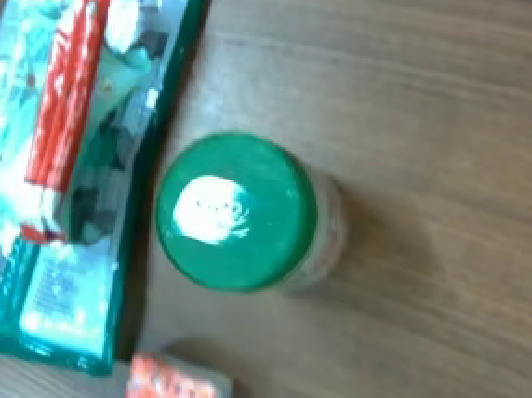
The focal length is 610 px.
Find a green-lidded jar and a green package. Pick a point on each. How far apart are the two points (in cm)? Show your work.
Green-lidded jar: at (252, 227), depth ≈ 24.0 cm
Green package: at (32, 296), depth ≈ 35.9 cm
Gap across the image ≈ 14.1 cm
Depth gap = 35.9 - 24.0 = 11.9 cm
Total distance = √(gap across the image² + depth gap²) = √(14.1² + 11.9²) = 18.5 cm
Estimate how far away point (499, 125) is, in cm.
29.1
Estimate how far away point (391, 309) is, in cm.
30.4
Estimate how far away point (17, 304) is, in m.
0.364
